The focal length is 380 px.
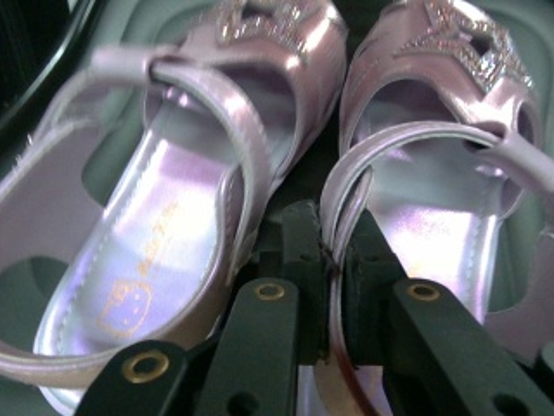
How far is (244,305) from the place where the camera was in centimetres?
6.8

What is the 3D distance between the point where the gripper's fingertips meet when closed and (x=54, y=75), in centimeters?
15.8

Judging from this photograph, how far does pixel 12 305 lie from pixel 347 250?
0.13m

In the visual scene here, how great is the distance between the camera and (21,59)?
1680 mm

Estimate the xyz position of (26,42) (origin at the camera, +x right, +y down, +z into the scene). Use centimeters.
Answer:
(-108.8, -72.1, 166.7)

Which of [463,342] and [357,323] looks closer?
[463,342]

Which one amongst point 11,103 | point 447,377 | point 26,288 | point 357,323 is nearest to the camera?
point 447,377

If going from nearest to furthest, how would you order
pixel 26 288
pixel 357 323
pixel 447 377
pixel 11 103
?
pixel 447 377 → pixel 357 323 → pixel 26 288 → pixel 11 103

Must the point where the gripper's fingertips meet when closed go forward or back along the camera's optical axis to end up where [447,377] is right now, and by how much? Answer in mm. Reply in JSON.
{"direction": "back", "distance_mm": 62}

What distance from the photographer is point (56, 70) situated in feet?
0.61

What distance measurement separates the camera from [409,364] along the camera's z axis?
6.3 centimetres

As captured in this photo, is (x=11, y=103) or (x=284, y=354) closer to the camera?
(x=284, y=354)

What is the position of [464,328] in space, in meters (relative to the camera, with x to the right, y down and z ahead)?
(0.030, 0.019, 0.059)

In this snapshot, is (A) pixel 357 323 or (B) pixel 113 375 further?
(A) pixel 357 323

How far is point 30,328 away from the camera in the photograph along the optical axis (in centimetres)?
14.1

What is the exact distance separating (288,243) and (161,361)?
0.127 feet

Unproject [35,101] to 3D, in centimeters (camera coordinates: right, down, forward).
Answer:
(-11.3, -5.0, 17.9)

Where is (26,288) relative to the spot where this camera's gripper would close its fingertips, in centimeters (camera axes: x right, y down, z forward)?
(-10.8, 2.4, 3.4)

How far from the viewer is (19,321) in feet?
0.47

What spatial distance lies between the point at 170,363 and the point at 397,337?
4.0 centimetres

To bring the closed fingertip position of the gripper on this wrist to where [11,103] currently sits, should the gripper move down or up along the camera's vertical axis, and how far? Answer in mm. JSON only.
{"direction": "up", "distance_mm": 54}

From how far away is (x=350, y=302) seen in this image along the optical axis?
0.272 feet

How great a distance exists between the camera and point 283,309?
2.62 inches

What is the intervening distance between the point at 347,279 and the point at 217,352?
0.128 ft

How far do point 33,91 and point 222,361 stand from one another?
0.590 ft

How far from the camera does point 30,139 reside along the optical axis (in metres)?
0.18

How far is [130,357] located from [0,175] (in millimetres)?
153
